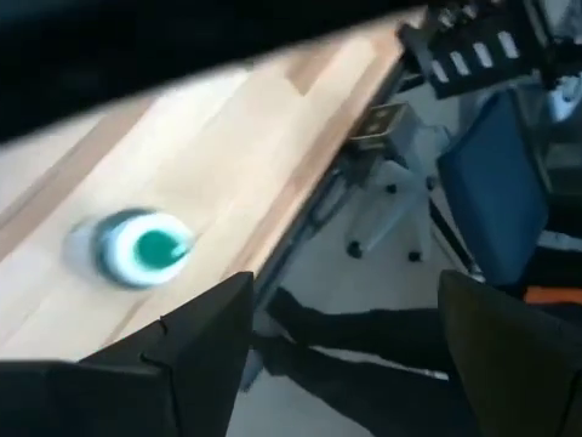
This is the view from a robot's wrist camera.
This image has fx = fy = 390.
What lateral offset separates the bottle at (142,247) from the gripper's fingertips? Roughly is fine. Tell me briefly.

Close to 0.11 m to the left.

Forward gap along the tool axis between gripper tips and the bottle at (142,247)? Roughly is fine. Tell me briefly.

Around 0.11 m forward.

